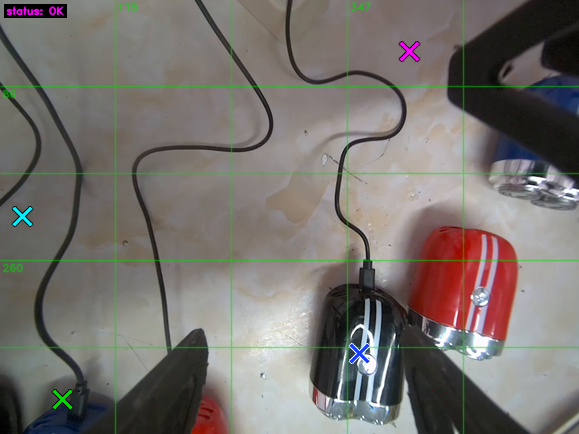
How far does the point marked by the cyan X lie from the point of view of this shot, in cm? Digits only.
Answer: 16.8
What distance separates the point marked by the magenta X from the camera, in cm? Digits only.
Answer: 15.8
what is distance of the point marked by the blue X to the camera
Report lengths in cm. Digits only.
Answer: 13.6
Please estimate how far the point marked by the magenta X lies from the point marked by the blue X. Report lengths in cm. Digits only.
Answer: 18.3
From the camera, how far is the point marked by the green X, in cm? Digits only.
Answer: 17.3
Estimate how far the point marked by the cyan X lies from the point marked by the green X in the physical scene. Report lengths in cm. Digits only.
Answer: 11.7
